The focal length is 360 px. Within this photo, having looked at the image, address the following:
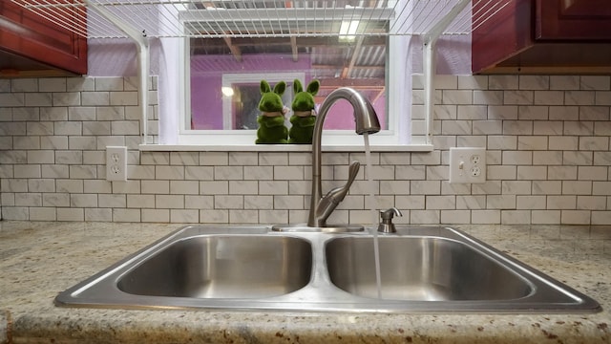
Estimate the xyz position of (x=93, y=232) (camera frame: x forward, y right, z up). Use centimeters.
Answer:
(101, -59, -17)

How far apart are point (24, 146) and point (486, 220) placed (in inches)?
57.5

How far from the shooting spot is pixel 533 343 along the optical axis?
18.0 inches

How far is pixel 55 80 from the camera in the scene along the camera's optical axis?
3.74ft

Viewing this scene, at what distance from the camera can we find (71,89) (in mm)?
1142

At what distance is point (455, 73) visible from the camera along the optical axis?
1097 millimetres

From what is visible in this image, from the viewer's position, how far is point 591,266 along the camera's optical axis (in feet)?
2.32

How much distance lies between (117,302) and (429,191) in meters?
0.87

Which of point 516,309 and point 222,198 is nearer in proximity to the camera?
point 516,309

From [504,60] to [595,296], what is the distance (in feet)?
1.95

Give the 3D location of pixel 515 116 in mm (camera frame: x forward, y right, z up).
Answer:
(1088, 628, 167)

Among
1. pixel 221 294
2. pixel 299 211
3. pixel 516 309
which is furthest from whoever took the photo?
pixel 299 211

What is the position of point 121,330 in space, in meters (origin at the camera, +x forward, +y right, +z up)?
(0.48, -0.24, -0.21)

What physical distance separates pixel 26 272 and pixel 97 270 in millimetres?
123

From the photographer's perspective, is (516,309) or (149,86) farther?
(149,86)

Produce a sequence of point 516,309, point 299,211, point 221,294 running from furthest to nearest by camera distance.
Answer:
point 299,211 → point 221,294 → point 516,309

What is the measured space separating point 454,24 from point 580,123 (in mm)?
478

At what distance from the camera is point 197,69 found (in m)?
1.30

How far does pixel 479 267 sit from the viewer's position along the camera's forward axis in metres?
0.81

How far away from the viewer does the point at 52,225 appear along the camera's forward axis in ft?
3.62

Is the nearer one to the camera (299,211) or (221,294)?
(221,294)

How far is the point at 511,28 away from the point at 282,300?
0.76 m

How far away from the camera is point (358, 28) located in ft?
4.13
